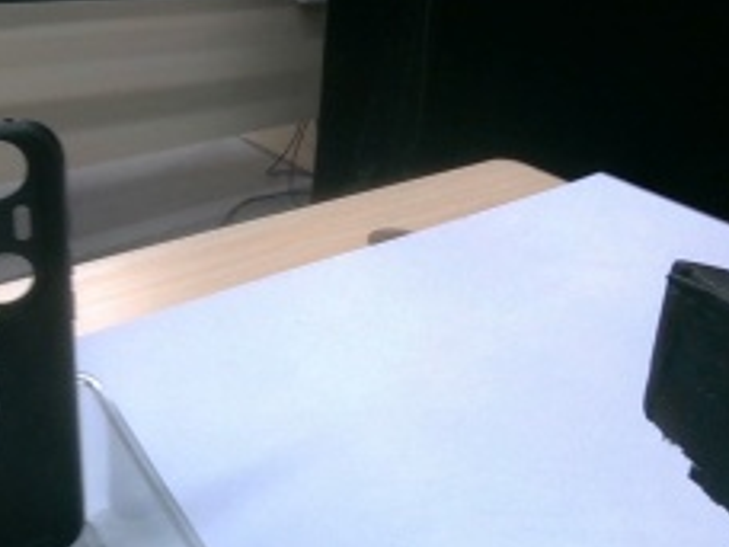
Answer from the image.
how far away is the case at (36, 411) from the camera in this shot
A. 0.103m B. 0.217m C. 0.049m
B
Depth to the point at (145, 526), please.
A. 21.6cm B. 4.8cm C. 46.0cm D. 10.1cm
A
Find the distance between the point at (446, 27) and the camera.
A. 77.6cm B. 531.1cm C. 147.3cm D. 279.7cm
C
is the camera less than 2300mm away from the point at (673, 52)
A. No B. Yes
B
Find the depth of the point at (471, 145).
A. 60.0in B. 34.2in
A
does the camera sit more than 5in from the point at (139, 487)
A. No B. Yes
B
